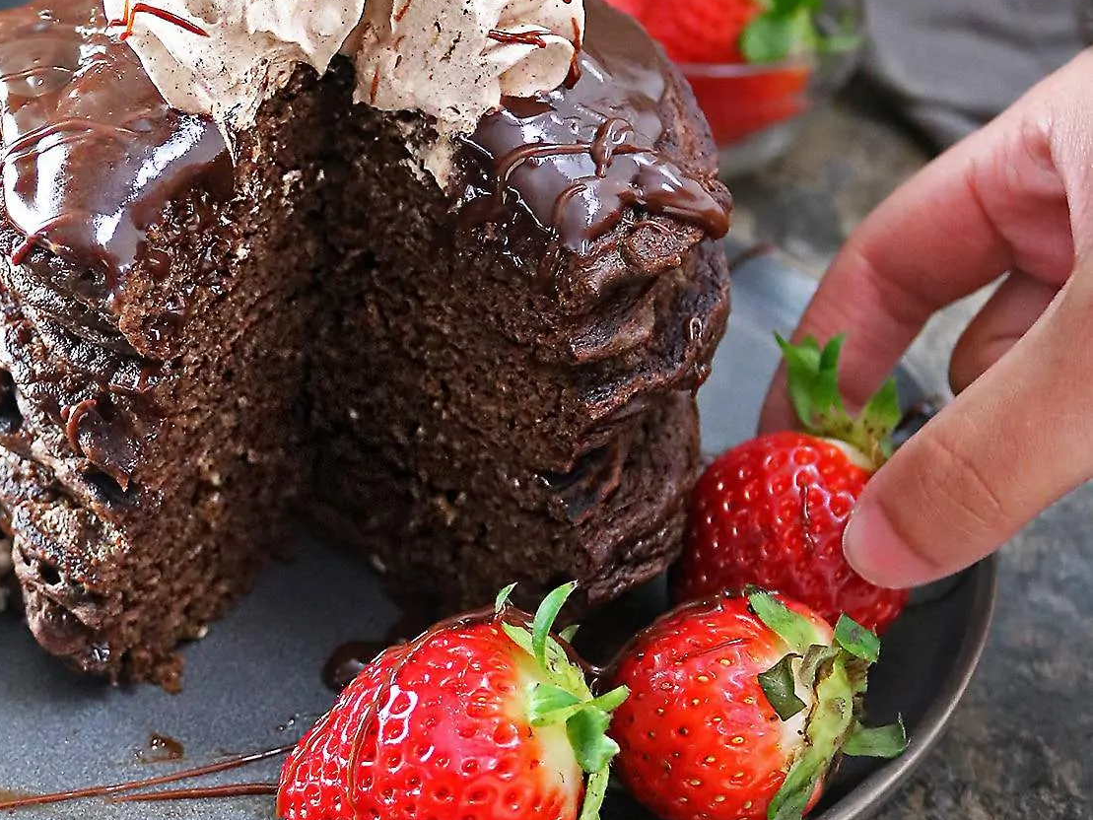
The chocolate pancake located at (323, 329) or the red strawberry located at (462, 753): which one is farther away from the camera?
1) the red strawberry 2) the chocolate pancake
2) the chocolate pancake

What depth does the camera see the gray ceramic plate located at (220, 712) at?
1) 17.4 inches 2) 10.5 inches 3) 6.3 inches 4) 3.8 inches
1) 17.4 inches

